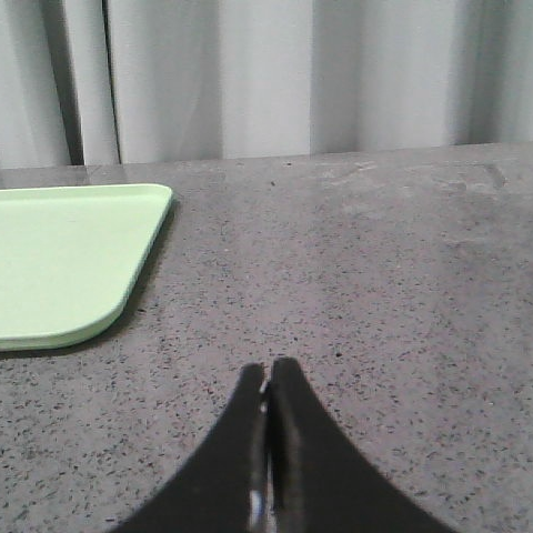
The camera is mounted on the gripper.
Check the distance from my fingertips to the green tray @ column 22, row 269. Give it in mm. Answer in JSON. Answer: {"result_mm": 323}
